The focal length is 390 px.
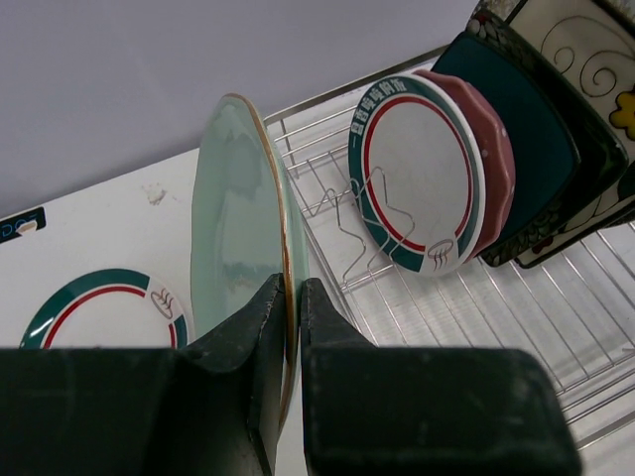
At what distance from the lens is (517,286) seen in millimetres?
455

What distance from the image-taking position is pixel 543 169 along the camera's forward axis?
32.5 centimetres

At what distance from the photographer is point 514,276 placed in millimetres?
459

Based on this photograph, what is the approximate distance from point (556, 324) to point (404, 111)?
29.6 cm

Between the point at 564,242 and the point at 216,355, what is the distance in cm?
41.2

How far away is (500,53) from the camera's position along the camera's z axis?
0.334m

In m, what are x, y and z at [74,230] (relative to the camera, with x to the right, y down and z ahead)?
(-0.315, -0.015, 0.517)

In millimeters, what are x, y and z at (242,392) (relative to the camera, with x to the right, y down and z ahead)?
(-10, 22, 56)

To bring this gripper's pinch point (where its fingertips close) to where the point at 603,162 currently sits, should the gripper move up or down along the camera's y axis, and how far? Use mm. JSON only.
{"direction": "up", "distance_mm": 76}

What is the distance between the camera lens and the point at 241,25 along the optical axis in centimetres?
42.0

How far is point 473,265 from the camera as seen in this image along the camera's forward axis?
0.467 m

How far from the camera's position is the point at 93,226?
1.695 ft

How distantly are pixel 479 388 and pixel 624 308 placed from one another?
0.538 meters

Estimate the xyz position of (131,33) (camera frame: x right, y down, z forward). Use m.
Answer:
(-0.177, -0.207, 0.382)

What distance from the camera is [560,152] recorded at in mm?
309

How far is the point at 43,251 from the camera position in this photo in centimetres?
50.9

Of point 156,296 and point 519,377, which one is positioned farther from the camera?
point 156,296

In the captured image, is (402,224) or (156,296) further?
(156,296)

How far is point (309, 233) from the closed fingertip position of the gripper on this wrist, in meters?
0.344

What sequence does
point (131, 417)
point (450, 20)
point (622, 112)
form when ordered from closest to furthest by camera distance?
point (131, 417)
point (622, 112)
point (450, 20)

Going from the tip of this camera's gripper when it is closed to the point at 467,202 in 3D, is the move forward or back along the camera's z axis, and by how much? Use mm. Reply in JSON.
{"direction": "forward", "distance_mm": 178}

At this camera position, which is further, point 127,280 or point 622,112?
point 127,280

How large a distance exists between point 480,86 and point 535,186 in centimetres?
10.5

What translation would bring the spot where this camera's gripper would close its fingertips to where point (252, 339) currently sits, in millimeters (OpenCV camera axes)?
(-7, 5, -65)

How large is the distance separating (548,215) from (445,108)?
14.2 centimetres

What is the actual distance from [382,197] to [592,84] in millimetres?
214

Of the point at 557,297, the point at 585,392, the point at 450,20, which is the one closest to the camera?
the point at 585,392
